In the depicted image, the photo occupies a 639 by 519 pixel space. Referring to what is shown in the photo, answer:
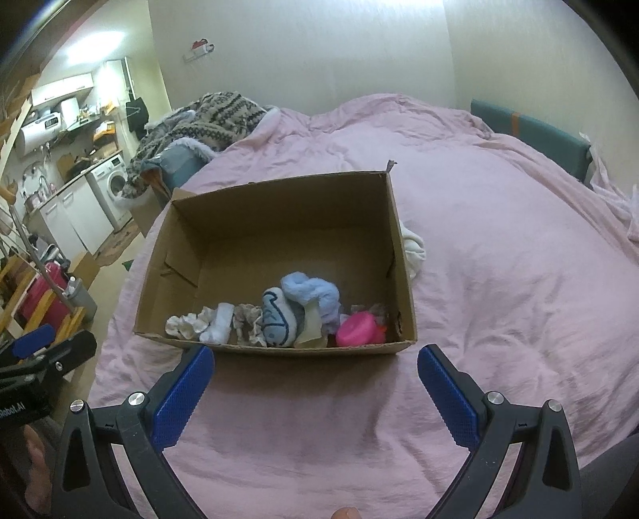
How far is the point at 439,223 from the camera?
1.311 ft

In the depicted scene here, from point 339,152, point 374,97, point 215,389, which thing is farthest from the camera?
point 374,97

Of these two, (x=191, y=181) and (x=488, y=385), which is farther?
(x=191, y=181)

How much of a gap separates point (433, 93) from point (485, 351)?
1.87 metres

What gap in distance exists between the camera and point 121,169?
6.655ft

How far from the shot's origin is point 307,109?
139.7cm

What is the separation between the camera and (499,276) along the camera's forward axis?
0.941 ft

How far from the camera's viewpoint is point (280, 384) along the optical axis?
0.788 feet

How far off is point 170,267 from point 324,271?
0.20 meters

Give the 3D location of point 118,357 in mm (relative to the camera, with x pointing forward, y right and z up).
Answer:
(310, -352, -142)

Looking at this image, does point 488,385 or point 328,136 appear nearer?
point 488,385

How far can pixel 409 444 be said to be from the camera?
166 millimetres

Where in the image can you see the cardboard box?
(383, 256)

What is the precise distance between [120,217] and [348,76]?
2.72m

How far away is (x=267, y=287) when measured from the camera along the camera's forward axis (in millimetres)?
319

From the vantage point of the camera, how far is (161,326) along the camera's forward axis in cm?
25.2

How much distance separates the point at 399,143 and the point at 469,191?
1.708 ft

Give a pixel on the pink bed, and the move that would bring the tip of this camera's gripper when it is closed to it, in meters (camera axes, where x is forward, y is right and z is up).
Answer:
[499,280], offset (0.154, 0.260, 0.032)

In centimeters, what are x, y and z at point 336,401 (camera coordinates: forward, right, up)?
(21.6, 1.8, -12.1)
